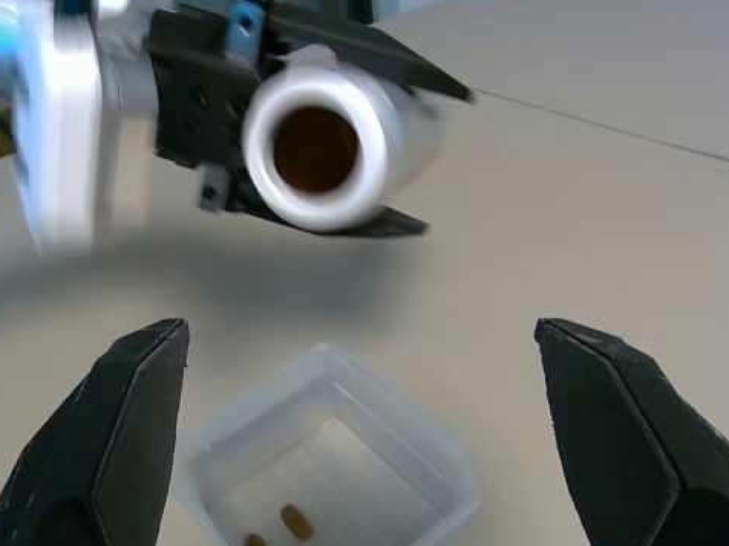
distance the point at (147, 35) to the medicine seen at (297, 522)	21.7 centimeters
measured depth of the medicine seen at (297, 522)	27.5 centimeters
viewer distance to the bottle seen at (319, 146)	20.9 centimeters
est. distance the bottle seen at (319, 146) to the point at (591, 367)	13.3 centimeters
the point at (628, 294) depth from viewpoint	38.9 centimeters
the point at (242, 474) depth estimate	30.2 centimeters
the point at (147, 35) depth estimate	21.4 centimeters
